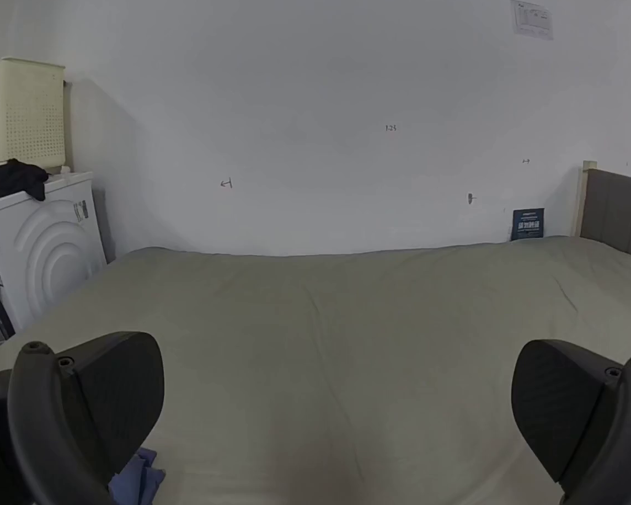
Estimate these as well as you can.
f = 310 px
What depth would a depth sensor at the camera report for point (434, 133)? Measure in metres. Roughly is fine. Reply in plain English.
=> Point (434, 133) lies at roughly 1.06 meters from the camera.
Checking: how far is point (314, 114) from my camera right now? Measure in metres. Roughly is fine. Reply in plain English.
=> The distance between the lens and point (314, 114) is 1.06 meters.
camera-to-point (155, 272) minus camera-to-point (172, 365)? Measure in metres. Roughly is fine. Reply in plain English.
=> Point (155, 272) is more remote from the camera than point (172, 365) by 0.41 meters.
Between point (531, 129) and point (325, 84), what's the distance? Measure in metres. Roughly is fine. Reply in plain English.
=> Point (531, 129) and point (325, 84) are 0.88 meters apart.
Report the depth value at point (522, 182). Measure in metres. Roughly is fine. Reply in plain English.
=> The distance from the camera to point (522, 182) is 1.11 meters.
